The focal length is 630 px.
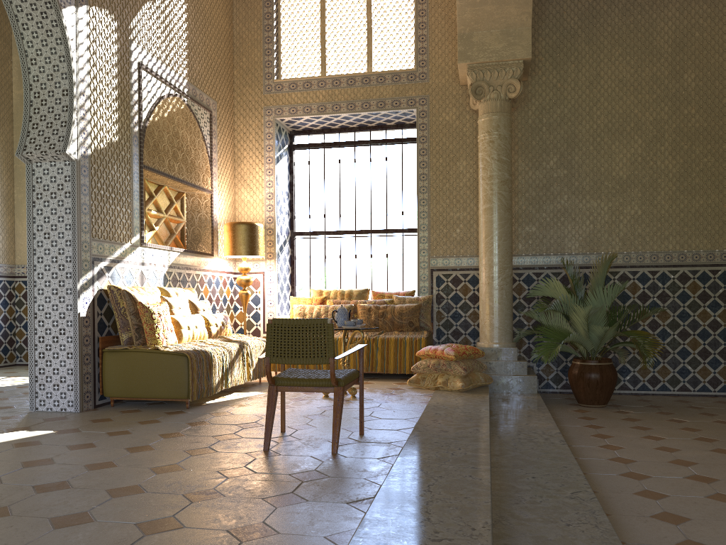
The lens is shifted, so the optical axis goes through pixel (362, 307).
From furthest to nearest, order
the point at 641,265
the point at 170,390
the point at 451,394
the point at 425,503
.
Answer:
the point at 641,265, the point at 451,394, the point at 170,390, the point at 425,503

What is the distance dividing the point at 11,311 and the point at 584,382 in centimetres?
1168

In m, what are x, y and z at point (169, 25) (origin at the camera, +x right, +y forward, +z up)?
(-3.09, 10.05, 4.52)

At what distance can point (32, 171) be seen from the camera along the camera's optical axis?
25.6 ft

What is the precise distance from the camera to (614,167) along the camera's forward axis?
1121 centimetres

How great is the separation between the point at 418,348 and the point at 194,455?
18.4ft

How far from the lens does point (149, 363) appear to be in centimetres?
794

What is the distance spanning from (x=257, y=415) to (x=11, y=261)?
29.5 ft

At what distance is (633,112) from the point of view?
36.5ft

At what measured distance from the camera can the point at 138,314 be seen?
27.1ft

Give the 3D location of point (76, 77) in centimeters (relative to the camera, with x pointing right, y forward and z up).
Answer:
(-353, 776, 284)

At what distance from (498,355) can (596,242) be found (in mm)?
2803

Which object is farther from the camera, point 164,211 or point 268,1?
point 268,1

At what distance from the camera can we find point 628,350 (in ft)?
36.8

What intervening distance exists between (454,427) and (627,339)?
588 centimetres

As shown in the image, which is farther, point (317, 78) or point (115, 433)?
point (317, 78)

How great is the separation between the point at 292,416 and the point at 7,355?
9011 millimetres

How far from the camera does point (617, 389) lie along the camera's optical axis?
36.9ft

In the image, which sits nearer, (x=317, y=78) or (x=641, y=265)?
(x=641, y=265)

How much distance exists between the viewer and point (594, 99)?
11.3m

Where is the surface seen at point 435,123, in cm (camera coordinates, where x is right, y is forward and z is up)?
(137, 1181, 345)

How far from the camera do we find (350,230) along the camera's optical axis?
13127mm

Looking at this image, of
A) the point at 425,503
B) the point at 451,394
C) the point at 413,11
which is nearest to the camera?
the point at 425,503
